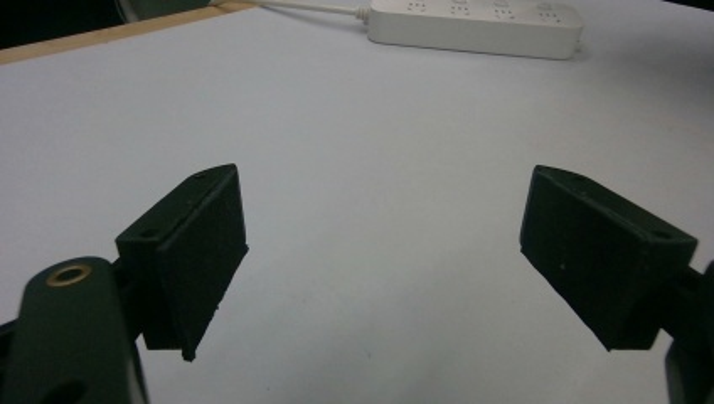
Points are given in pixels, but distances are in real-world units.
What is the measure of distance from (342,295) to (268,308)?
3.5 cm

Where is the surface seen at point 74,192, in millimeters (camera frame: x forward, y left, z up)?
(221, 172, 6)

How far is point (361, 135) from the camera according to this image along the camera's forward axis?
0.267 m

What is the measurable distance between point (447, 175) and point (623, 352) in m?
0.128

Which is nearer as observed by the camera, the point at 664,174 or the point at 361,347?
the point at 361,347

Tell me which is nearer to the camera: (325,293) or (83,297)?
(83,297)

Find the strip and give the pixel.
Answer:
(477, 17)

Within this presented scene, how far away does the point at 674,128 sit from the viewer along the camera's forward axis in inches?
10.85

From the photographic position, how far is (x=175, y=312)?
71mm

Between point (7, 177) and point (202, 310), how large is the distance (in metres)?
0.242

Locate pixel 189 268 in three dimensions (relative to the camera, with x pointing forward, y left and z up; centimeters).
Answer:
(7.5, 3.4, -1.4)

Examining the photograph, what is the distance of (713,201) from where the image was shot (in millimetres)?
221

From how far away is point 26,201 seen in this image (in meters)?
0.215

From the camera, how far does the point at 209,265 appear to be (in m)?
0.083

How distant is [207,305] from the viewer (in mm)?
83

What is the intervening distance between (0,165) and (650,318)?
1.110 feet

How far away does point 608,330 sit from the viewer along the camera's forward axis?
79mm

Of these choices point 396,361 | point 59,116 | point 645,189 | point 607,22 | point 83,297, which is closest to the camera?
point 83,297
